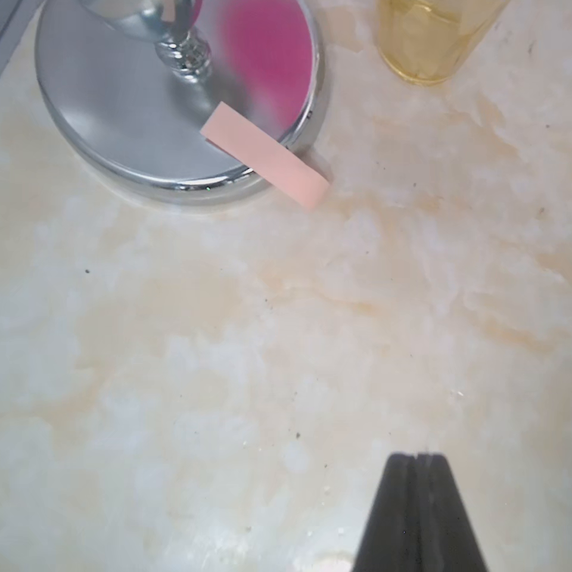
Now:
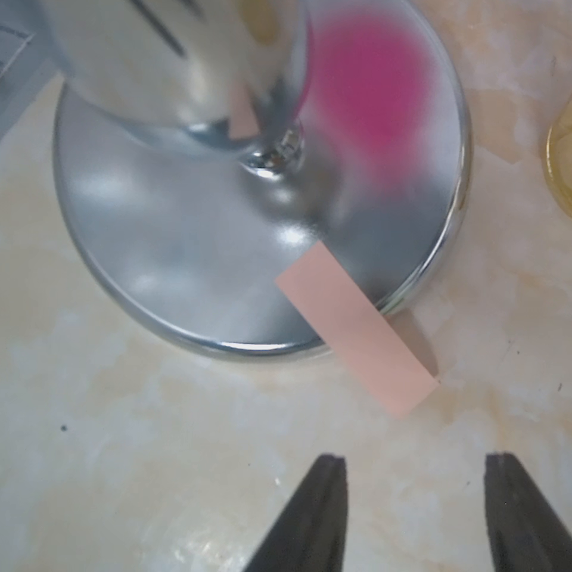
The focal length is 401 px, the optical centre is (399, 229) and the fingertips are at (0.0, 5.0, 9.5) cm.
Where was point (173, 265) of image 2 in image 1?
[138, 139]
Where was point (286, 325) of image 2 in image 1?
[223, 164]
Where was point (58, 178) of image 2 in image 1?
[45, 102]
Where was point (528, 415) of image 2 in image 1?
[398, 205]
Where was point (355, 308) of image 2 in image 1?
[264, 143]
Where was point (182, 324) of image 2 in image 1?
[152, 174]
